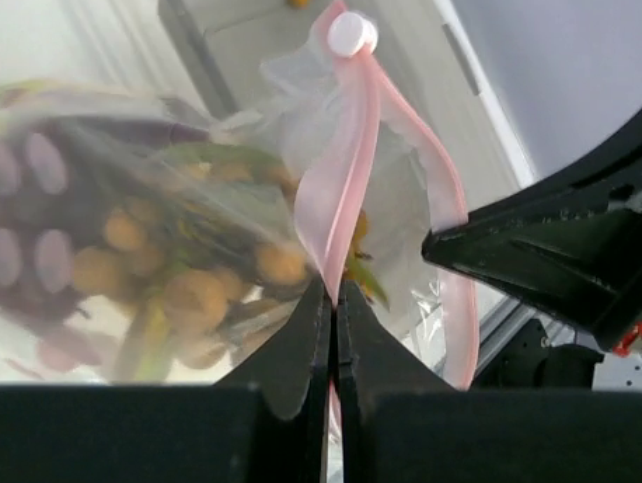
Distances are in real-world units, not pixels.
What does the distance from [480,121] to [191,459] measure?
0.646 meters

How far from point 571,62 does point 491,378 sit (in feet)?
1.518

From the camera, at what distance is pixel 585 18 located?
72.0cm

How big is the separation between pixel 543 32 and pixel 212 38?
49.6 cm

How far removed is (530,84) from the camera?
82.6 centimetres

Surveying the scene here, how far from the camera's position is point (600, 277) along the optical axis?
225 mm

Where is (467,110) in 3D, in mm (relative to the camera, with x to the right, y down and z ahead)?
(173, -155, 631)

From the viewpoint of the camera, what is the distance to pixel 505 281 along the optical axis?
23.2 cm

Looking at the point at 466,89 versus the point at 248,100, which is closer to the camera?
the point at 248,100

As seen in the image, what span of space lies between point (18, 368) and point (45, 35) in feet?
0.925

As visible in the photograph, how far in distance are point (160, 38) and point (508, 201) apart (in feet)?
1.406

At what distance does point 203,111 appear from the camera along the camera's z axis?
1.802 feet

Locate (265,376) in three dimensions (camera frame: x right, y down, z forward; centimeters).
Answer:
(-0.8, 2.0, 8.1)

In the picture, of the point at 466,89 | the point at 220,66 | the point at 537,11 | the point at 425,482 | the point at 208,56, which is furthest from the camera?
the point at 537,11

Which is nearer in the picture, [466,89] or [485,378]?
[466,89]

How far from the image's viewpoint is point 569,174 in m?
0.222

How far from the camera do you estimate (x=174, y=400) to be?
0.110ft

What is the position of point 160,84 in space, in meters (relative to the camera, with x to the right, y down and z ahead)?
(-0.155, -0.152, 0.529)

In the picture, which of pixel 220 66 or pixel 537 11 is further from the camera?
pixel 537 11

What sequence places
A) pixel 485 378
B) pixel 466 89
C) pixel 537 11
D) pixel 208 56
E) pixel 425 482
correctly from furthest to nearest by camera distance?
pixel 537 11, pixel 485 378, pixel 466 89, pixel 208 56, pixel 425 482

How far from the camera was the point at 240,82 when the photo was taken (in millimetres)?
570

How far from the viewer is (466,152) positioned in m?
0.657

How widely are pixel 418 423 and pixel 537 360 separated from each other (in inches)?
28.67
